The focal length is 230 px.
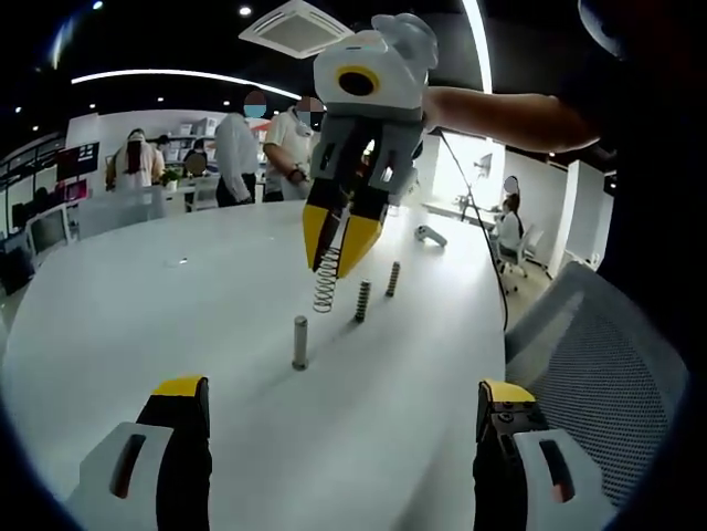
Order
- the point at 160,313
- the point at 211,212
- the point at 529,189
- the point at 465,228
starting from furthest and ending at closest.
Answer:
the point at 529,189, the point at 465,228, the point at 211,212, the point at 160,313

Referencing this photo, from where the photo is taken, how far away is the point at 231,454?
11.8 centimetres

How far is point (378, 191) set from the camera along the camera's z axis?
152 millimetres

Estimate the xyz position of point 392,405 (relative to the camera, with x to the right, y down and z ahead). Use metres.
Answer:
(0.040, 0.117, 0.187)

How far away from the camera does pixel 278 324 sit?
277 millimetres

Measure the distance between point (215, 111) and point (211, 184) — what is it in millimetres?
2865

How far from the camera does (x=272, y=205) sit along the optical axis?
3.780 feet

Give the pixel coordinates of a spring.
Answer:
(325, 285)

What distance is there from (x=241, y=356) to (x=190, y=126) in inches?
207.82

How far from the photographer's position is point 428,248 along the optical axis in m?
0.73

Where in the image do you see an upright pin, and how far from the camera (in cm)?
(299, 341), 20.1 cm

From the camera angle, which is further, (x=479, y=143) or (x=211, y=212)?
(x=479, y=143)

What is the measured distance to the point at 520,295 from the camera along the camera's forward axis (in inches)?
97.60

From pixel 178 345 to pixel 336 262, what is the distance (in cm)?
20.3

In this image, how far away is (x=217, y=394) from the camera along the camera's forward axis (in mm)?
165

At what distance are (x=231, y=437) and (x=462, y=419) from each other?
20.1cm

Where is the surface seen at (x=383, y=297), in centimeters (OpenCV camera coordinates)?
(5.7, 3.4, 37.8)

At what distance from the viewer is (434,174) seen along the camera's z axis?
4.43m

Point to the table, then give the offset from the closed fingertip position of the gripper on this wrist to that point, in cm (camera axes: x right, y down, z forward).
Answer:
[167,321], offset (-23.8, 0.0, 11.6)
